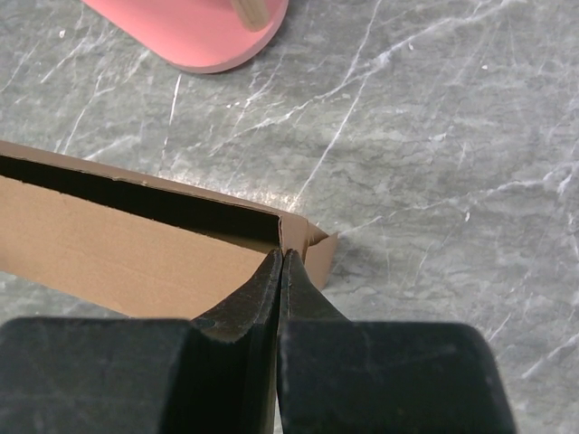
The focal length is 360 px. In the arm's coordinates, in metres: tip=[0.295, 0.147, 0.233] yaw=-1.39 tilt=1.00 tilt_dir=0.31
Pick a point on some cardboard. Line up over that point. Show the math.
Cardboard: pixel (139, 244)
Spot straight below the gripper: (337, 258)
Error right in the image ≈ -0.096 m
Error up in the image ≈ 0.008 m
Image right, in the arm's axes = (cos(yaw), sin(yaw)) = (cos(-1.39), sin(-1.39)) = (0.180, -0.984)
Image up, in the arm's axes = (-sin(yaw), cos(yaw)) = (0.984, 0.180)
Move = error right · image right + error up · image up = -0.096 · (0.180, -0.984) + 0.008 · (0.984, 0.180) = (-0.009, 0.096) m
Goal = tip + move = (0.295, 0.147) + (-0.009, 0.096) = (0.286, 0.243) m
Length of the move = √((-0.009)² + 0.096²) = 0.096 m
Lined up already (within 0.02 m)? 0.096 ≥ 0.02, so no
